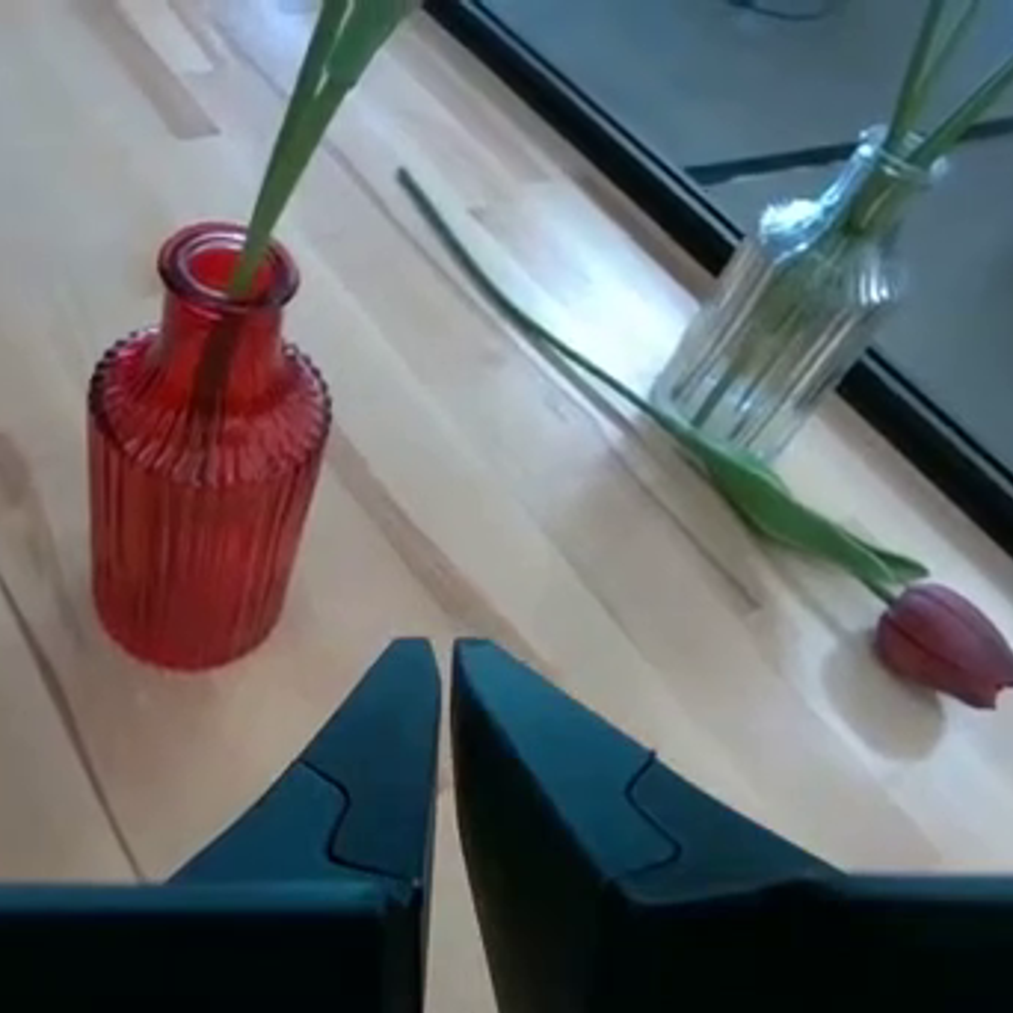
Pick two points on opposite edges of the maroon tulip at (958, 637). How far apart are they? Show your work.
Actual size ≈ 3.1 cm
Opposite edges: (921, 685), (980, 611)
Apparent size = √((980 − 921)² + (685 − 611)²) = 95 px
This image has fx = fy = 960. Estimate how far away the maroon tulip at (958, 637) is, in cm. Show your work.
Depth = focal length × actual size / apparent size = 960 × 3.1 / 95 = 31.3 cm
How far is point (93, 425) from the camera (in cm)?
22.5
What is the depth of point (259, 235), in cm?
19.7
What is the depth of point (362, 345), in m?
0.39
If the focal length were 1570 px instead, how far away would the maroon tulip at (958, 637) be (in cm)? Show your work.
Depth = focal length × actual size / apparent size = 1570 × 3.1 / 95 = 51.2 cm
